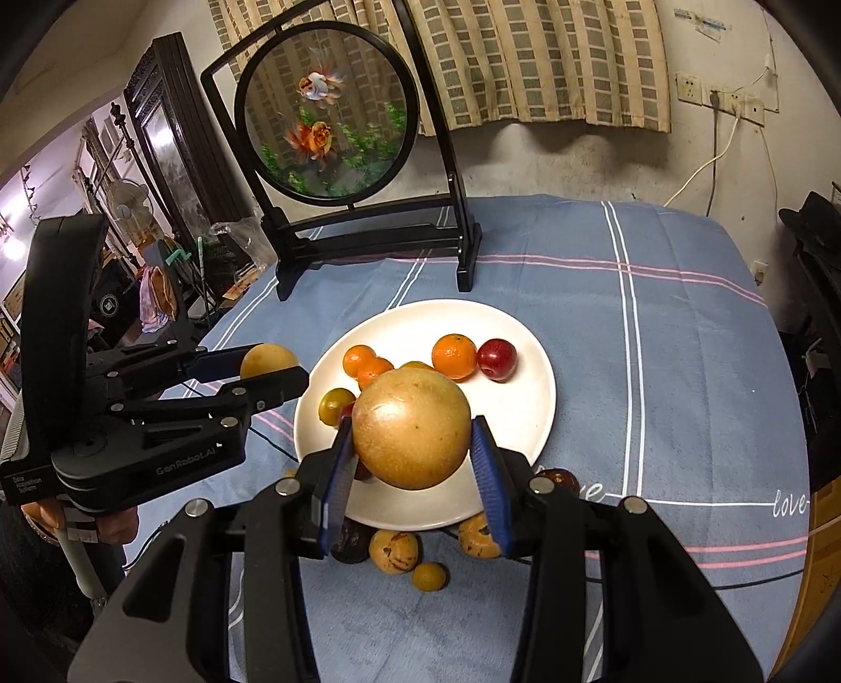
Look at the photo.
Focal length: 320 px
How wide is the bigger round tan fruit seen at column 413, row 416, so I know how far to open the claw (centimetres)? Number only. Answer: 4.1
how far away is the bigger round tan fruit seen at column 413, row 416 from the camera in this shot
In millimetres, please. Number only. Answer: 103
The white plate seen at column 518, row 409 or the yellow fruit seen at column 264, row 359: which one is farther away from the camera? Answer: white plate
